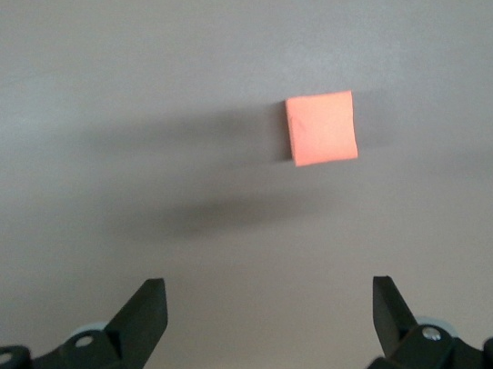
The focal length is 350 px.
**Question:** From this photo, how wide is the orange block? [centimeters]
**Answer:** 6.0

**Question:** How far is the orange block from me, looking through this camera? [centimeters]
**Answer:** 33.0

